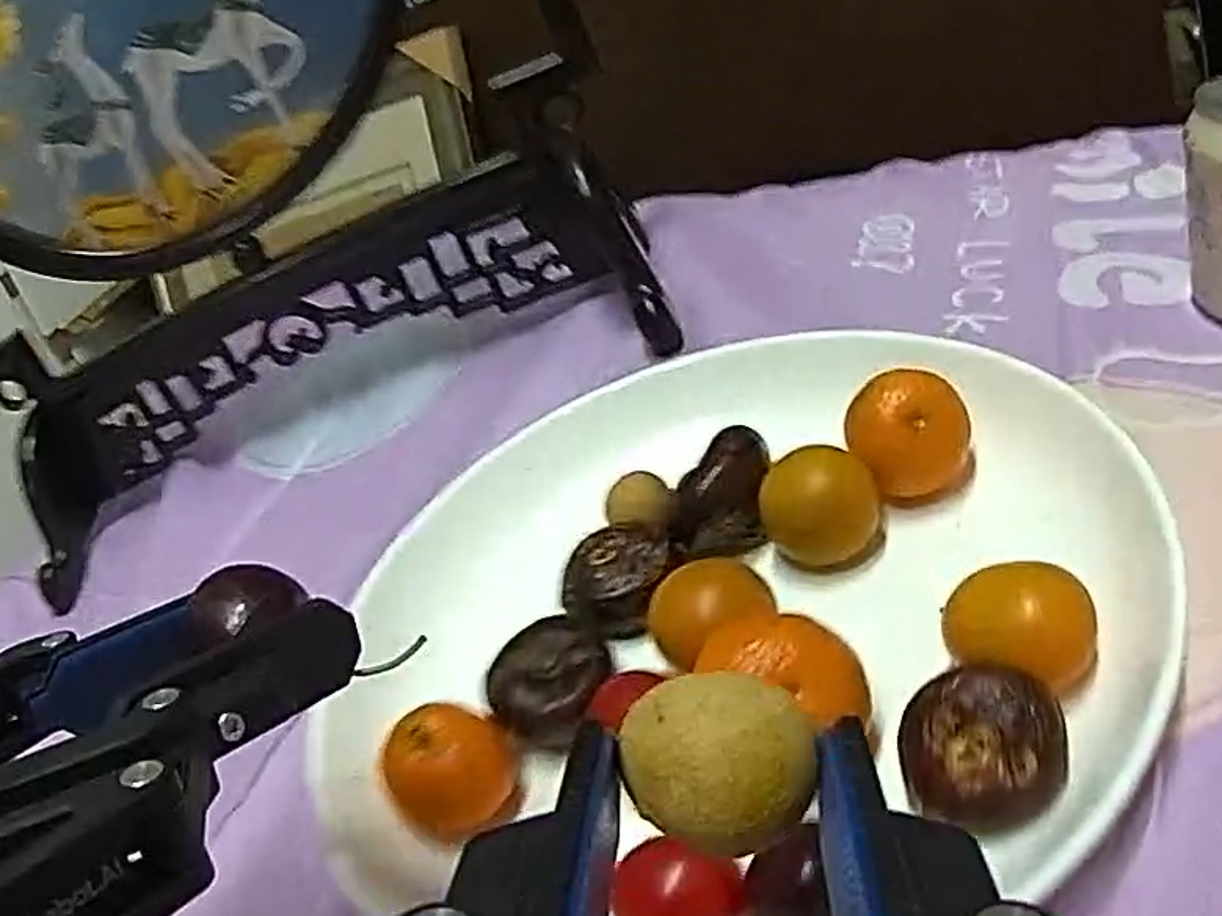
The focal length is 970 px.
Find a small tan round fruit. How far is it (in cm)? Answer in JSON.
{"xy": [717, 752], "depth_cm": 11.7}
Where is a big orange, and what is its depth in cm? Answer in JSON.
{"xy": [796, 653], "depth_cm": 22.8}
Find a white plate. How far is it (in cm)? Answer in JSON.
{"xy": [1056, 490], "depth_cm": 28.4}
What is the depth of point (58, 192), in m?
0.390
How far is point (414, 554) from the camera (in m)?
0.330
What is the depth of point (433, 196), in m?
0.454
